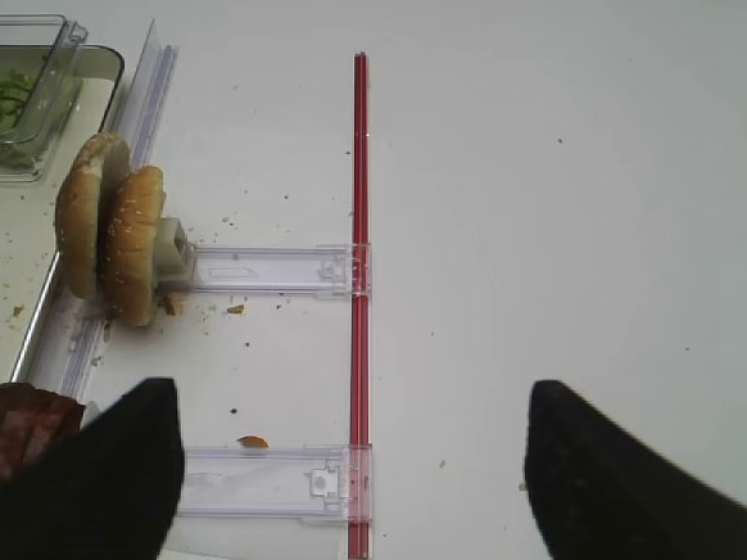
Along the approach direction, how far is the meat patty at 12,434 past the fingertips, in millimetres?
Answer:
135 millimetres
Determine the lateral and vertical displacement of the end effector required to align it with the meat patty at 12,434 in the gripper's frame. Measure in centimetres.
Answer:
left 15.2 centimetres and down 10.4 centimetres
